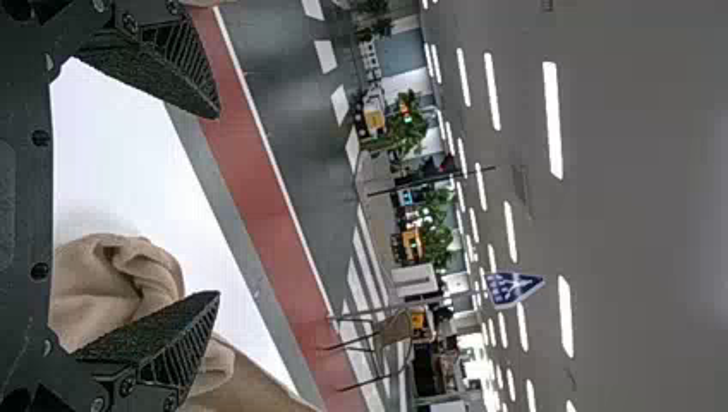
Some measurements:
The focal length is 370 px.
distance camera to point <564, 196>	4.2 meters
distance camera to point <337, 246>	4.6 meters
distance camera to point <661, 114>	2.3 meters
distance camera to point <435, 352>	8.9 meters
distance camera to point <704, 383>	2.5 meters
distance camera to point <440, 127>	10.6 meters
lens-to-point <648, 182> distance	2.6 meters
